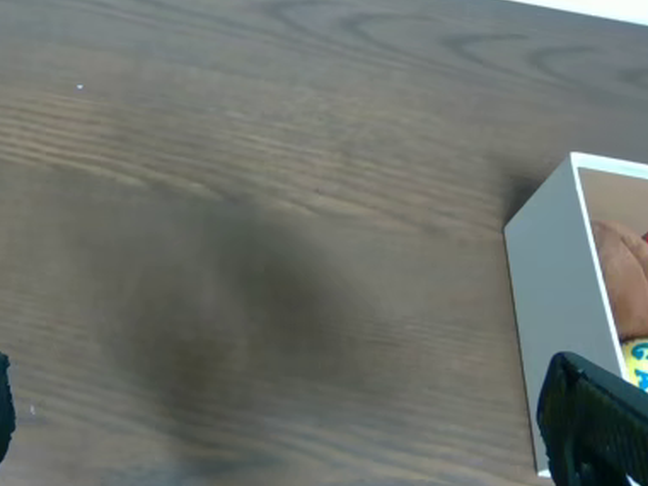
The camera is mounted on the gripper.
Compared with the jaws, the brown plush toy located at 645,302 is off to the right.
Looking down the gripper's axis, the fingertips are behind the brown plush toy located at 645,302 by 19.9 cm.
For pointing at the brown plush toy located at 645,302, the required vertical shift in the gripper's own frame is down.
